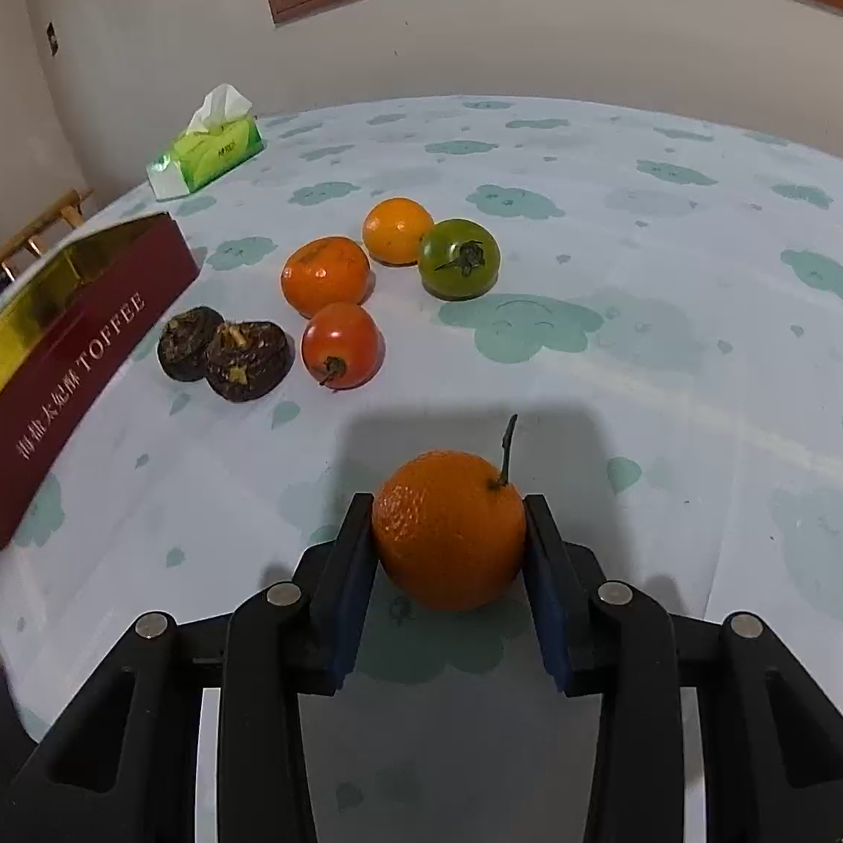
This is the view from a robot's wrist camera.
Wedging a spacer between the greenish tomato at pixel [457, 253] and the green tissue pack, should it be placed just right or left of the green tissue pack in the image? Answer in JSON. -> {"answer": "right"}
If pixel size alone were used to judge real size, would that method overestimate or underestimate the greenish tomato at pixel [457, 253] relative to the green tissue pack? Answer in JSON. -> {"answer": "overestimate"}
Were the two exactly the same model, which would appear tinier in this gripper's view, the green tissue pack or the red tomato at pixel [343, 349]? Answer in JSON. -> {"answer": "the green tissue pack"}
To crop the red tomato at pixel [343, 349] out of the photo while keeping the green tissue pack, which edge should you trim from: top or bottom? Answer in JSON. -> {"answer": "bottom"}
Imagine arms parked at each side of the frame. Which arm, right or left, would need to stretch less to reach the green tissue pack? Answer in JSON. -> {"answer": "left"}
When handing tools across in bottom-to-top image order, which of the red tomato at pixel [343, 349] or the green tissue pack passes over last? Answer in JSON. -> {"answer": "the green tissue pack"}
